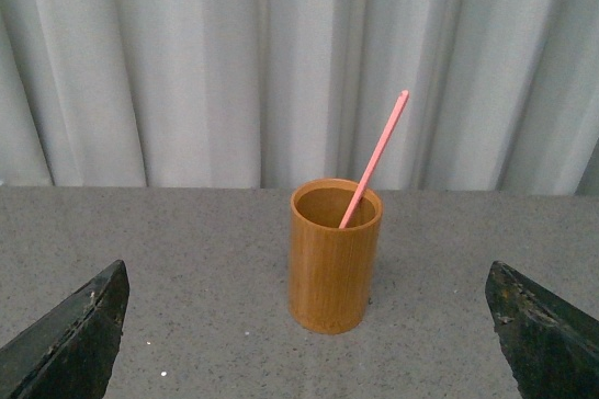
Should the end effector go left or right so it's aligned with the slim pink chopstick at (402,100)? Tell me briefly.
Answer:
right
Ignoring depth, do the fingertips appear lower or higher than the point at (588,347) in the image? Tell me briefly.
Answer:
In the image, the fingertips appear higher than the point at (588,347).
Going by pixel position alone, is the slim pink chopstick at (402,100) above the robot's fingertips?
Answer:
Yes.
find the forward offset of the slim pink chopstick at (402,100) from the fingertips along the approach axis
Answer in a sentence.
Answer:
The slim pink chopstick at (402,100) is 300mm ahead.
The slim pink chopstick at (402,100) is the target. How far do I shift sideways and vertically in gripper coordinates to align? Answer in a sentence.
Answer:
It's 117mm right and 70mm down.
